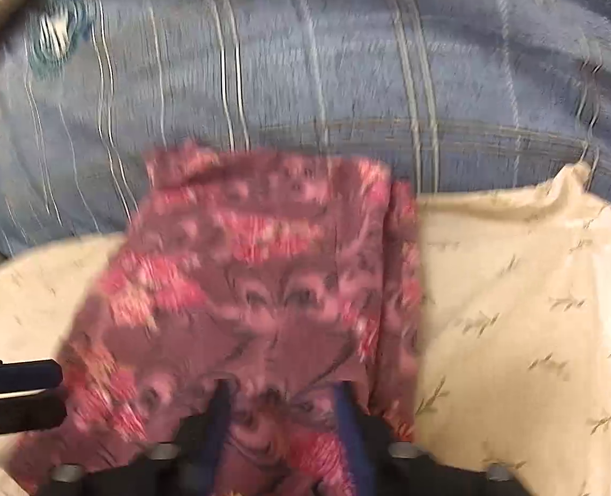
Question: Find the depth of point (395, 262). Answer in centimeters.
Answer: It's about 18.2 centimeters away.

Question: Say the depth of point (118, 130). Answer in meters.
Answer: Around 0.311 meters.

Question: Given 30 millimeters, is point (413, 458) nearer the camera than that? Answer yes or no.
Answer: no

